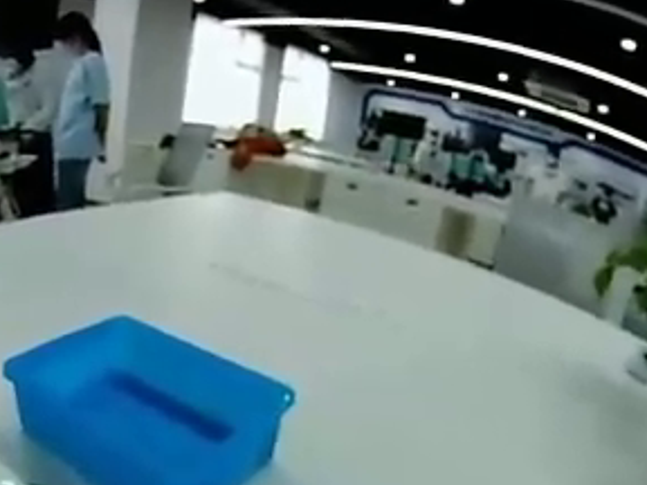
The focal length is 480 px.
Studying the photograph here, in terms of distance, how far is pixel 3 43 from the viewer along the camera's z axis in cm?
148.9

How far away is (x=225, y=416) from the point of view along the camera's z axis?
1.019 ft

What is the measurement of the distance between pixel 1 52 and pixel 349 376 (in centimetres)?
190.4

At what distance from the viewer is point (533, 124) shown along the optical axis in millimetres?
5114

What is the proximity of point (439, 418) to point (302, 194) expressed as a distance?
2866 mm

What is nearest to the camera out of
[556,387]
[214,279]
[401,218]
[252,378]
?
[252,378]

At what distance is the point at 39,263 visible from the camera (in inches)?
23.02

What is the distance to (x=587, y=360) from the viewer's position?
0.66m

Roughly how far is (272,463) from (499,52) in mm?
5714

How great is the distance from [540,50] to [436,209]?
3013 millimetres

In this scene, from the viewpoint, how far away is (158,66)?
12.218 feet

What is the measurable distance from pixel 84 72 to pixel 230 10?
11.469 feet

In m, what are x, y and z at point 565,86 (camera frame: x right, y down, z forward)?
(2.821, -1.977, 4.848)

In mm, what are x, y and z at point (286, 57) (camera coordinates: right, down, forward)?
(-367, -2343, 5614)

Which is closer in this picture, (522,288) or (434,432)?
(434,432)

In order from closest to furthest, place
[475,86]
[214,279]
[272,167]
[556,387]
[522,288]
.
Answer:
[556,387] < [214,279] < [522,288] < [272,167] < [475,86]

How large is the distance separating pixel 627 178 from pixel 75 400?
550.5 cm

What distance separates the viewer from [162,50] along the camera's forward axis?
371.9cm

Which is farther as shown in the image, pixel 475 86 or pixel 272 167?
pixel 475 86

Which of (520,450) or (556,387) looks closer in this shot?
(520,450)

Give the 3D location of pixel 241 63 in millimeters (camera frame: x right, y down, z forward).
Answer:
(-904, -2258, 5548)

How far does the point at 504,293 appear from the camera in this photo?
0.91m

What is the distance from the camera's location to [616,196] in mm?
4457
